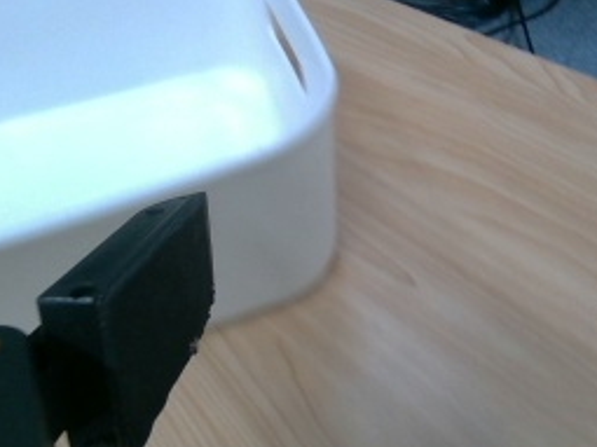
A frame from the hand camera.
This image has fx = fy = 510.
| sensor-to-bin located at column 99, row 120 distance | 32 cm |
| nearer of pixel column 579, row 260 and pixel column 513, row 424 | pixel column 513, row 424 |
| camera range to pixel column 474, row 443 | 17 cm |
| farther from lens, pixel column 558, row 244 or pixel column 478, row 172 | pixel column 478, row 172 |
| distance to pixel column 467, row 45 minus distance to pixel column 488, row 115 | 5 cm |
